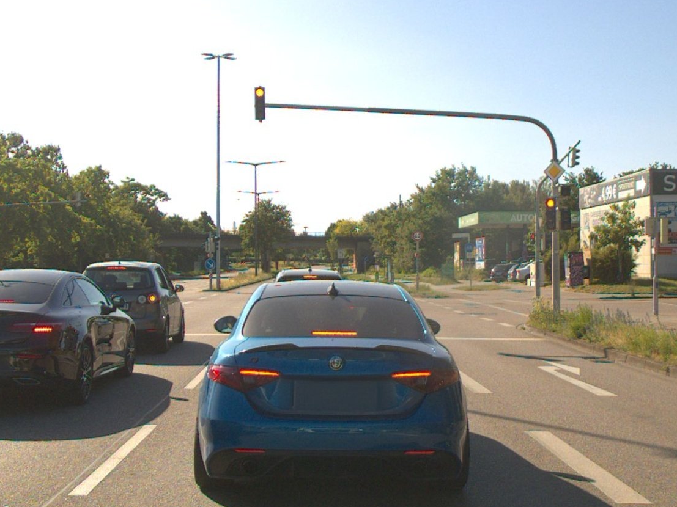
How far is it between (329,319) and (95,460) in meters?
2.63

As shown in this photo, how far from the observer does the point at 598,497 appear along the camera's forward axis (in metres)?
6.72

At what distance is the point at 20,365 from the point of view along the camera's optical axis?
9950 mm

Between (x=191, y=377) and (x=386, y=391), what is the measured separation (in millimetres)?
7850

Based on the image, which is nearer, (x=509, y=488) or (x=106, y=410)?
(x=509, y=488)

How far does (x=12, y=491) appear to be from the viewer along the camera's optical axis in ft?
21.8

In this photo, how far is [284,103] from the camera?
2608 cm

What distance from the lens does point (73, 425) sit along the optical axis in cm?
951

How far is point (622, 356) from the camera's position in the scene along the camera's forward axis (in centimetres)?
1774

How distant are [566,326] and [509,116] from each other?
6096mm

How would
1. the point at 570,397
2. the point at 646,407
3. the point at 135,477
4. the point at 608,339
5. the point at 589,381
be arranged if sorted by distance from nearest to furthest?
the point at 135,477 < the point at 646,407 < the point at 570,397 < the point at 589,381 < the point at 608,339

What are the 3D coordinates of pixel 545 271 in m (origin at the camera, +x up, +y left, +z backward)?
(-1.07, -12.96, -61.98)

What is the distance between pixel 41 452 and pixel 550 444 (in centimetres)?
439

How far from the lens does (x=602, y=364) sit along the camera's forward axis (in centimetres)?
1673

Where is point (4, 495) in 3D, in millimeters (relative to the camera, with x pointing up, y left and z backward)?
(-1546, 2234, -6580)

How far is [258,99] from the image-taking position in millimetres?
25911

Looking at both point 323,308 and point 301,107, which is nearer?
point 323,308

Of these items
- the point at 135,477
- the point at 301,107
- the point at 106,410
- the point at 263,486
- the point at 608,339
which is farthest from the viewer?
the point at 301,107

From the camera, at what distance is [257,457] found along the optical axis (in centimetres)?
602

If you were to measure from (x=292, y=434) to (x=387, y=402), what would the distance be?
63cm

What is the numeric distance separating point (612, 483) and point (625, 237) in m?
49.5

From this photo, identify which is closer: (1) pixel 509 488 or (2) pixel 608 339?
(1) pixel 509 488

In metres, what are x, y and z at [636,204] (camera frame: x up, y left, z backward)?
(2.82, -18.02, -59.64)
